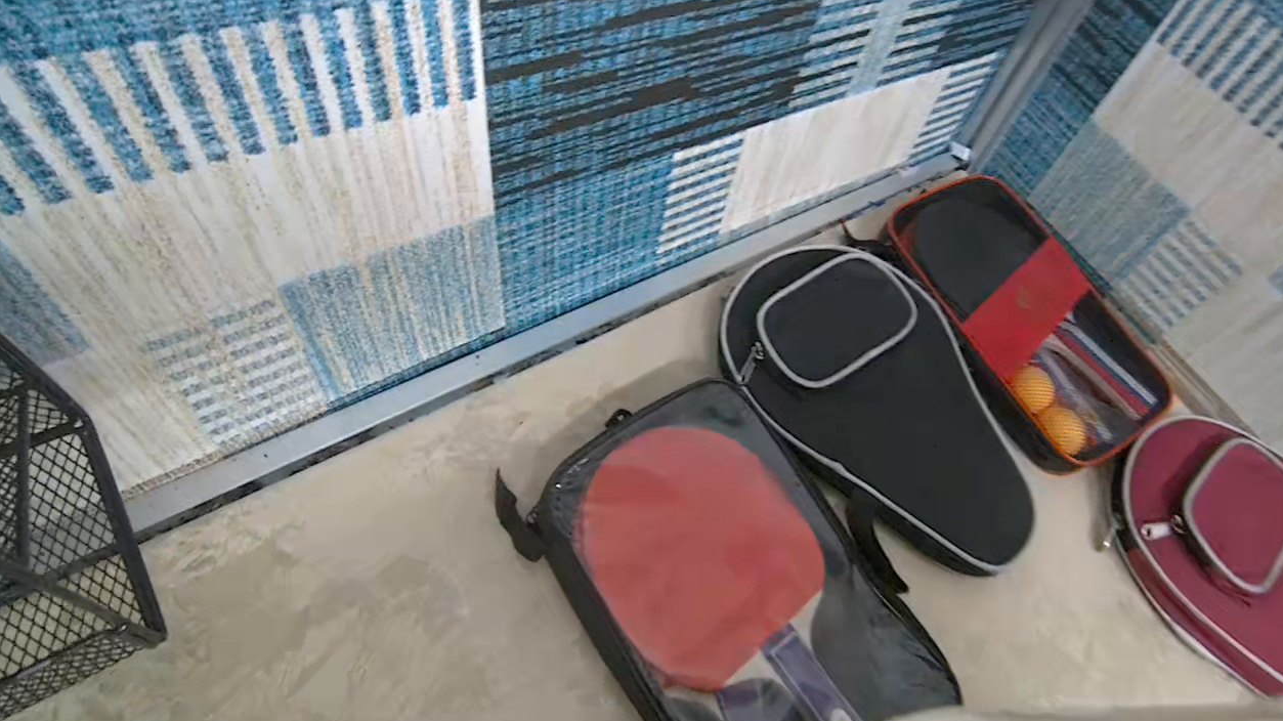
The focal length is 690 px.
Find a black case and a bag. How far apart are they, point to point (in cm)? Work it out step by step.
Black case: at (854, 377), depth ≈ 53.6 cm
Bag: at (759, 650), depth ≈ 42.3 cm
Offset across the image ≈ 17.5 cm
Depth offset = 53.6 − 42.3 = 11.3 cm
Straight-line distance = √(offset across the image² + depth offset²) = √(17.5² + 11.3²) = 20.8 cm
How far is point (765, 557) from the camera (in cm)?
45.6
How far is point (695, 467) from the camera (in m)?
0.473
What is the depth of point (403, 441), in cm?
46.1
